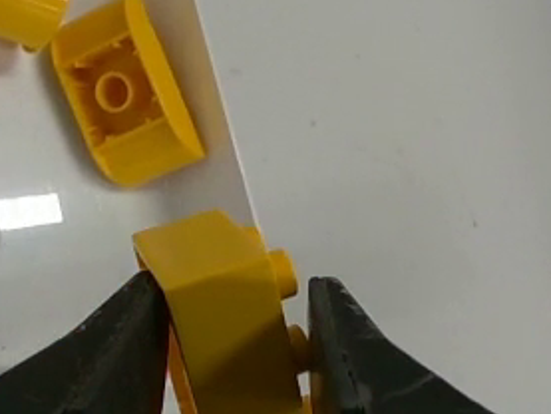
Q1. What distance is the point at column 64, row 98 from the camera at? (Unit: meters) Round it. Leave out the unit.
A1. 0.27

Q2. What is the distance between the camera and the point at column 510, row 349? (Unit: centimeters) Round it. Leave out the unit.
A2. 42

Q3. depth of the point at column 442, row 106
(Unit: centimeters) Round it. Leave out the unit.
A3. 43

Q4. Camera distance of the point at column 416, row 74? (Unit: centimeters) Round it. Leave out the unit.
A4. 42

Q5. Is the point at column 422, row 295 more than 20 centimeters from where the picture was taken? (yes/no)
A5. yes

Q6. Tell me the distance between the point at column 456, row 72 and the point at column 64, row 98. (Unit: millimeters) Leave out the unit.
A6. 255

